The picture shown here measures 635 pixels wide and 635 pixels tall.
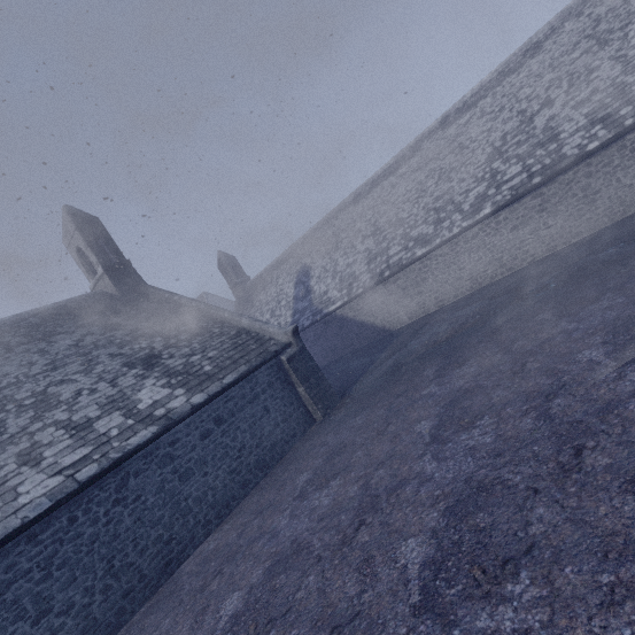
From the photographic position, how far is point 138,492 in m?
8.44

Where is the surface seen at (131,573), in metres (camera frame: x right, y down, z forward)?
(-3.93, 5.44, 7.71)

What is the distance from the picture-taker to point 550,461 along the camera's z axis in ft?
15.0

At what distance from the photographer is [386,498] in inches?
235

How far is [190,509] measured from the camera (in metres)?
8.98

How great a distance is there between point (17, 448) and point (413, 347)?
12.4 m

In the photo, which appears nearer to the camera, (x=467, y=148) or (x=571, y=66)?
(x=571, y=66)

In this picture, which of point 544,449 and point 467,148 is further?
point 467,148

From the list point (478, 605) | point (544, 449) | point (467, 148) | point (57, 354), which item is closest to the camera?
point (478, 605)

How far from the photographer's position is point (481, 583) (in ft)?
11.8

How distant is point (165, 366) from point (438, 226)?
1412cm

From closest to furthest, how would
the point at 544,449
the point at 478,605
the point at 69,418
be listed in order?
the point at 478,605 → the point at 544,449 → the point at 69,418

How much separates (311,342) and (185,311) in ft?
36.5

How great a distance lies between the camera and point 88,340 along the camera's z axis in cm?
1264

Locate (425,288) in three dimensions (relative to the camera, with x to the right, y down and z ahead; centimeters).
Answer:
(570, -148, 1919)

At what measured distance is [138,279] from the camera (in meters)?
16.7

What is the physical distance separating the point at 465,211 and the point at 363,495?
14932 mm

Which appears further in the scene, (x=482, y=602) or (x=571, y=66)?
(x=571, y=66)

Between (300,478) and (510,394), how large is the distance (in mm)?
5287

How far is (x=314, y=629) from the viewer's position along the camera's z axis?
433cm

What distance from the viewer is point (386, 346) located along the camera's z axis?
18.1 meters

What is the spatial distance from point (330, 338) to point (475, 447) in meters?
18.1

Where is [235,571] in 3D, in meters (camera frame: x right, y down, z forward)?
(-1.50, 4.71, 6.69)
